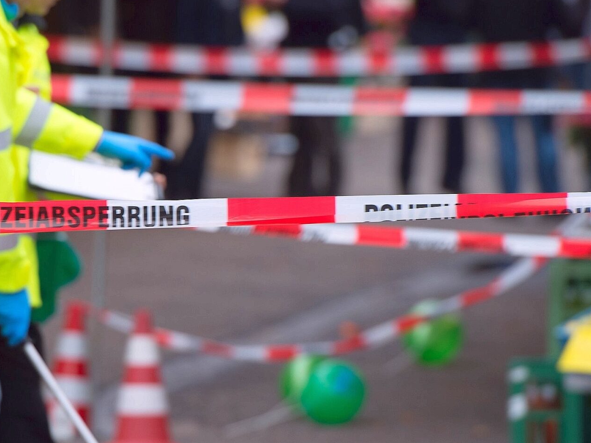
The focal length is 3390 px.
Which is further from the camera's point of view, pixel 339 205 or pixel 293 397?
pixel 293 397

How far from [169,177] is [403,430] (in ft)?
41.9

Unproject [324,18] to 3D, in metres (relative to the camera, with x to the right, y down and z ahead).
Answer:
(0.22, -1.56, 26.08)

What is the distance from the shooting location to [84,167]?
966 cm

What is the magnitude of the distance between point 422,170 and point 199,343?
1832 cm

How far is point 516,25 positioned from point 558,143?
40.6ft

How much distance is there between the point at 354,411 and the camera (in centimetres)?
1592

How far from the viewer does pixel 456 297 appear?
2201 centimetres

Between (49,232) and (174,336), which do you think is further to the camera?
(174,336)

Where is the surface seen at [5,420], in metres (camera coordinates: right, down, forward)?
(-0.84, 0.57, 9.75)

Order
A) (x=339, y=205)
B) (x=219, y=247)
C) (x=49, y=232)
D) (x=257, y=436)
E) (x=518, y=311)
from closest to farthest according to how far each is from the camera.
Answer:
(x=339, y=205)
(x=49, y=232)
(x=257, y=436)
(x=518, y=311)
(x=219, y=247)

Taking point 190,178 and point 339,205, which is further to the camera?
point 190,178

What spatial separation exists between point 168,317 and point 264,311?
983 millimetres

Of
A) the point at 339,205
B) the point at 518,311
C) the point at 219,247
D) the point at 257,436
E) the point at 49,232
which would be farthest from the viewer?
the point at 219,247

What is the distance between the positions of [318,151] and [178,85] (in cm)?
954

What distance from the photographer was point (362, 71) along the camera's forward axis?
79.1 ft

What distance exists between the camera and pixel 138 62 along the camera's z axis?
91.3ft

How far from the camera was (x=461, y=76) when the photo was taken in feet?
86.2

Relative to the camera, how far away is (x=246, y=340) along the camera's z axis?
63.9 ft

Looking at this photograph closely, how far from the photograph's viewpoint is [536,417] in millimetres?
14464

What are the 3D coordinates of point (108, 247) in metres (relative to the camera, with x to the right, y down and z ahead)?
(-1.41, 0.19, 25.67)

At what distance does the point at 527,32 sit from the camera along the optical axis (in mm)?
25681

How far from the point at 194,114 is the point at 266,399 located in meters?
10.3
